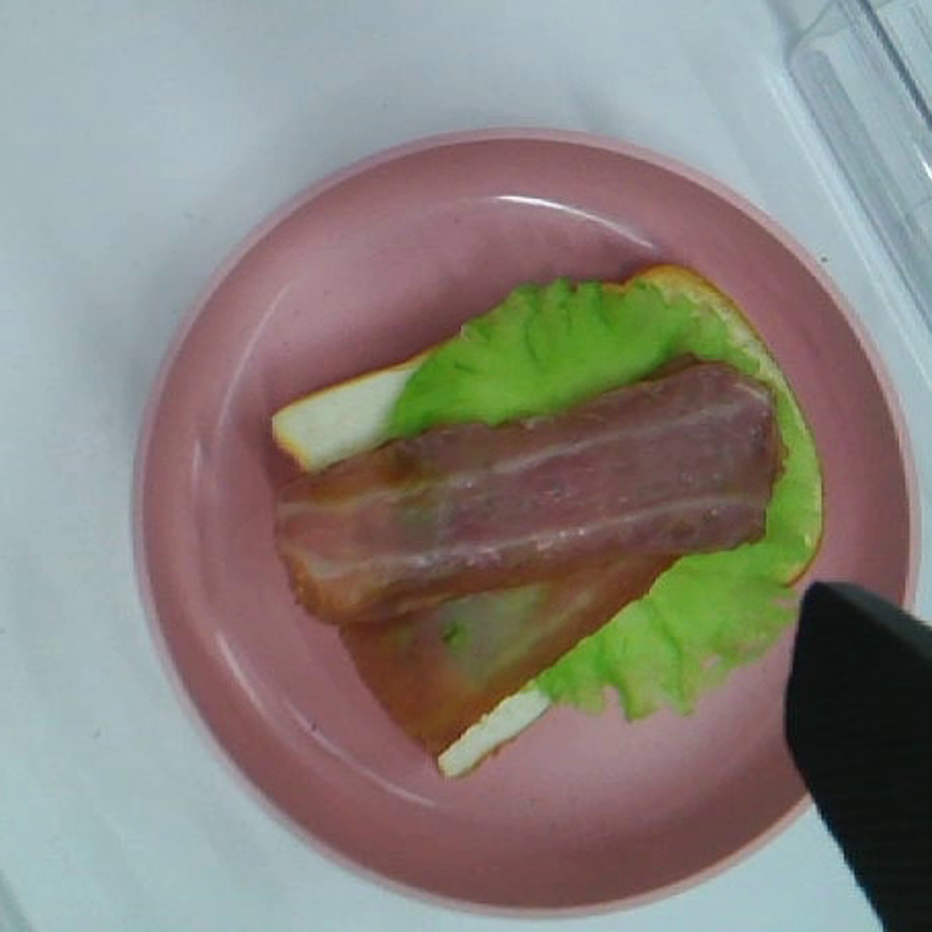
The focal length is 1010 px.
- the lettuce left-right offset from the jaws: 4.9 cm right.
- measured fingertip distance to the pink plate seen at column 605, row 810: 19.2 cm.
